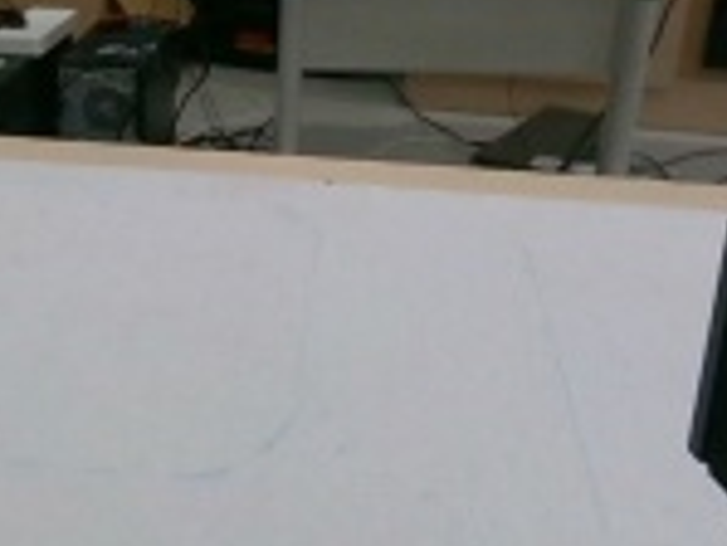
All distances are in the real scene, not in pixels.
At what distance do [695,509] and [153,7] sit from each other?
2570 mm

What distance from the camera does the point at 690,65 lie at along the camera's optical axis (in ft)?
8.470

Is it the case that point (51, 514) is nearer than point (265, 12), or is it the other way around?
point (51, 514)

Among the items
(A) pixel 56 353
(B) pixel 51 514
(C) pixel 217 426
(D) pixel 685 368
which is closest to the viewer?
(B) pixel 51 514

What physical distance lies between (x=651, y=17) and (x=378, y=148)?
715 millimetres

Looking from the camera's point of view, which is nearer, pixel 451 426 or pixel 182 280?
pixel 451 426

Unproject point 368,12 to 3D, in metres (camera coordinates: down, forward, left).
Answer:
(-0.438, 1.801, -0.003)

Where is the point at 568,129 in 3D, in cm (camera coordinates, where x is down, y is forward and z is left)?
(-31.8, 245.4, -43.1)

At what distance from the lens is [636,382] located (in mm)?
311

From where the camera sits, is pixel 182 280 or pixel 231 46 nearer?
pixel 182 280

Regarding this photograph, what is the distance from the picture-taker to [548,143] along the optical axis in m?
2.353

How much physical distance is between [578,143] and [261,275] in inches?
82.31

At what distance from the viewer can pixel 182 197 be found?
40.5cm

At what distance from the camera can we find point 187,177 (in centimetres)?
42.3

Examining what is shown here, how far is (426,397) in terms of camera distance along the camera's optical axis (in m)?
0.293

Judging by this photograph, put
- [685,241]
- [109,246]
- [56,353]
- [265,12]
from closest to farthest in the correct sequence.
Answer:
[56,353] < [109,246] < [685,241] < [265,12]

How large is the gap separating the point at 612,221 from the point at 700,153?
2.236 metres

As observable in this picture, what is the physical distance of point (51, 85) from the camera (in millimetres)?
1680

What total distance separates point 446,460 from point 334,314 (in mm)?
75

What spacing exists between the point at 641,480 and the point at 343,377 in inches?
3.04

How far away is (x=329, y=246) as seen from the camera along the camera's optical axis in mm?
375

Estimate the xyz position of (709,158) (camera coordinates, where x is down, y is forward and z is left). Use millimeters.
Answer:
(-255, 2512, -733)

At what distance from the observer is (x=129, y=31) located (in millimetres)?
1869
